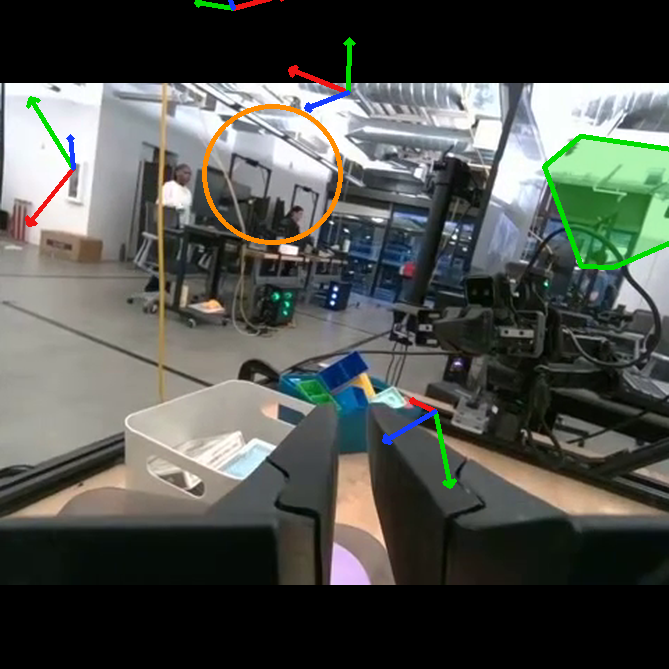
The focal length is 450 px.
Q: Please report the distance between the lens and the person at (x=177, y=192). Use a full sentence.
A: The person at (x=177, y=192) appears at a camera distance of 14.8 feet.
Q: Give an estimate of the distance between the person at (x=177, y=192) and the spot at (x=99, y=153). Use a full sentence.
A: The real-world distance between the person at (x=177, y=192) and the spot at (x=99, y=153) is approximately 5.1 feet.
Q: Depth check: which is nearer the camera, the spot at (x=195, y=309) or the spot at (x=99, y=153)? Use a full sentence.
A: Of the two, the spot at (x=195, y=309) and the spot at (x=99, y=153), the one nearest the camera is the spot at (x=195, y=309).
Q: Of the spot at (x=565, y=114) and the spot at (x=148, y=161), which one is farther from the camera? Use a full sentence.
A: Of the two, the spot at (x=148, y=161) and the spot at (x=565, y=114), the farther is the spot at (x=148, y=161).
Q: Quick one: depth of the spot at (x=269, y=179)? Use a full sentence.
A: The camera's distance to the spot at (x=269, y=179) comes out to 17.2 feet.
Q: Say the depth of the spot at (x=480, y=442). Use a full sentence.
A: From the look of it, the spot at (x=480, y=442) is 2.5 feet from the camera.
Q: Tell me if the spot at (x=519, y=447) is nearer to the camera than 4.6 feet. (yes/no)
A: Yes
